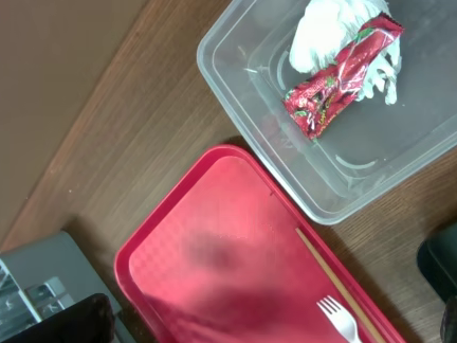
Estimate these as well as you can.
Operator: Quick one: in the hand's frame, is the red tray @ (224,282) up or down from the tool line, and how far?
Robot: Down: 225 millimetres
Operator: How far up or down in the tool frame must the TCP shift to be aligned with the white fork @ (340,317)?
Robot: Down: 219 millimetres
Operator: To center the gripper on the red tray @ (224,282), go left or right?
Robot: Left
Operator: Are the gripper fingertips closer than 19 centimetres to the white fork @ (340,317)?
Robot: No
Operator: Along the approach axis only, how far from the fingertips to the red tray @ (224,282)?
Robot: Approximately 277 millimetres
